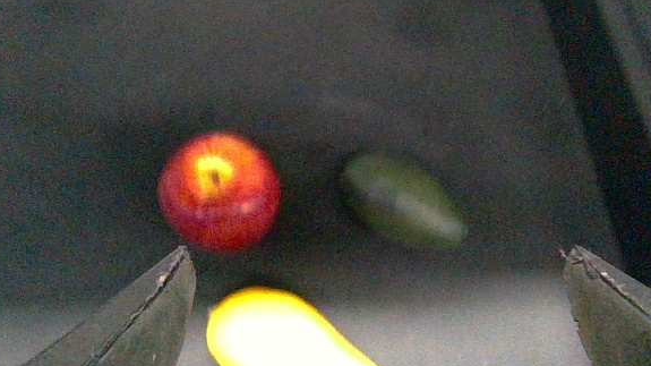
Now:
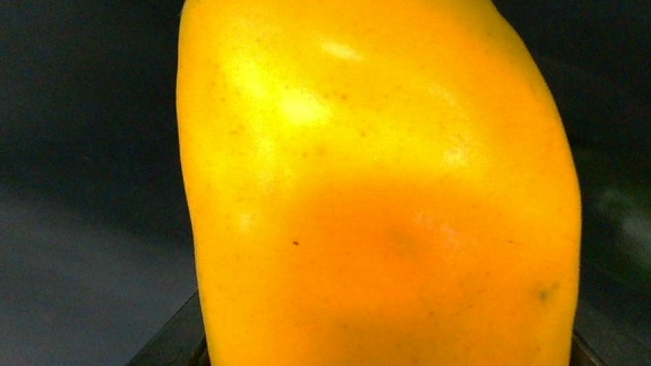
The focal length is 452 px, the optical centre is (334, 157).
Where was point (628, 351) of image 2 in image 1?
on the gripper
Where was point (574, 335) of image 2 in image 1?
on the gripper
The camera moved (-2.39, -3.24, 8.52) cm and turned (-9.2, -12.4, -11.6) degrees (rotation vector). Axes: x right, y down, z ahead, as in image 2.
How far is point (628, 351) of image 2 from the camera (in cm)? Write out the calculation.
Same point in image 1: it moves with the camera, so can't triangulate
Depth by eye: about 6.8 cm
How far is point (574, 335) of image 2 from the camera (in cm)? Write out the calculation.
Same point in image 1: it moves with the camera, so can't triangulate
Depth by eye: about 7.2 cm
